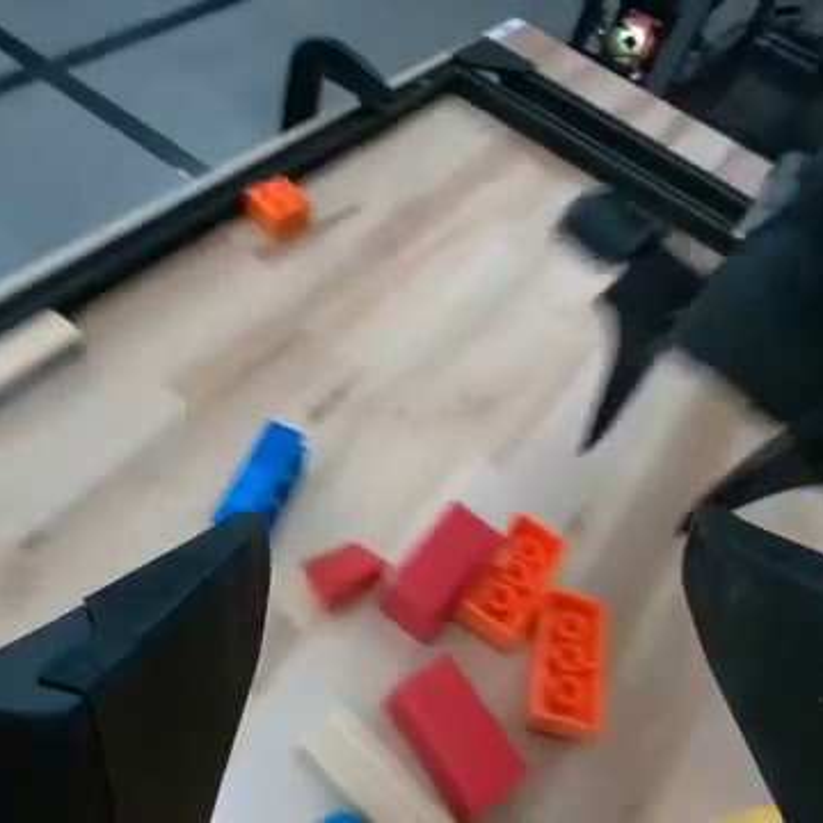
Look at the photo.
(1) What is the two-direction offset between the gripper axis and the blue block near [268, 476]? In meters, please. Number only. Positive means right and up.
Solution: [-0.077, -0.094]
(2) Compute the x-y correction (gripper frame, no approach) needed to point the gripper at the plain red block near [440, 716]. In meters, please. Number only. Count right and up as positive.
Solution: [0.004, -0.171]
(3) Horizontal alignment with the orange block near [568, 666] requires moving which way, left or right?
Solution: right
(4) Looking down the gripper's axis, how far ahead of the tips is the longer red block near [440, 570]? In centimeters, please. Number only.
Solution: 21.3
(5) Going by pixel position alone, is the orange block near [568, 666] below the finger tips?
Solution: yes
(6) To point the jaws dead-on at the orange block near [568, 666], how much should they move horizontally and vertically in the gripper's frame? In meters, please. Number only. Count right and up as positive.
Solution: [0.066, -0.174]
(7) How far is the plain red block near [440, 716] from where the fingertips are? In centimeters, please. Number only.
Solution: 23.1
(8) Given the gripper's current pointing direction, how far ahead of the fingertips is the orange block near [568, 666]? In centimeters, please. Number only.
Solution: 19.3
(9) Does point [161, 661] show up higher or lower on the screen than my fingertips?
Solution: lower
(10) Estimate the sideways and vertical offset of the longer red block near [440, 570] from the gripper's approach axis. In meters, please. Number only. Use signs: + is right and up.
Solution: [0.006, -0.134]
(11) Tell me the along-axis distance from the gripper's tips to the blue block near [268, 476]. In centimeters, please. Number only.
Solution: 23.2
